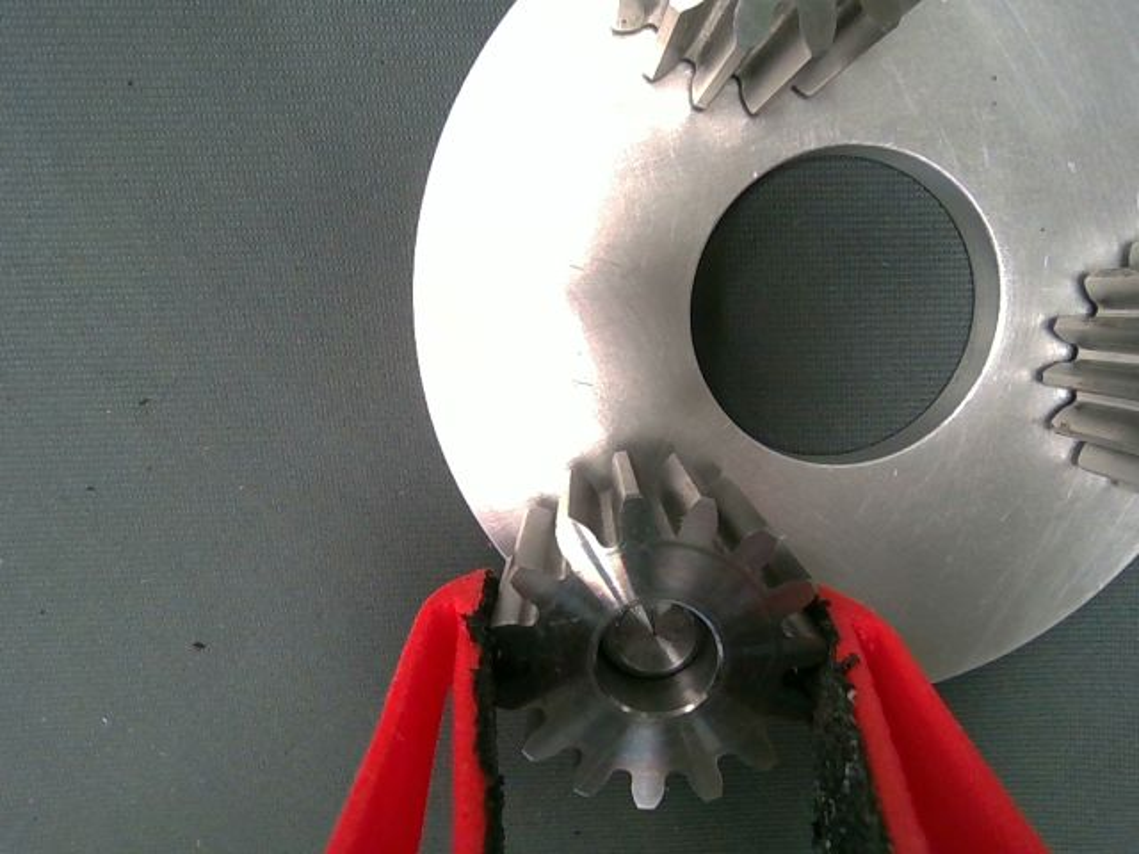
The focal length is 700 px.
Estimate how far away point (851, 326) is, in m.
0.115
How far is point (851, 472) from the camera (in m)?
0.115
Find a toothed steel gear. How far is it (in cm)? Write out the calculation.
Pixel: (650, 623)
Endpoints: (503, 589), (796, 672)
Size in pixels = √((796 − 503)² + (672 − 589)²) = 305 px
Actual size ≈ 4.0 cm
Depth = focal length × actual size ÷ size in pixels = 700 × 4.0 ÷ 305 = 9.2 cm
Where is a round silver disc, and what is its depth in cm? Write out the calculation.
Pixel: (579, 187)
Endpoints: (417, 338), (1054, 338)
Size in pixels = 1054 − 417 = 637 px
Actual size ≈ 10.2 cm
Depth = focal length × actual size ÷ size in pixels = 700 × 10.2 ÷ 637 = 11.2 cm
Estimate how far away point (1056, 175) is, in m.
0.106
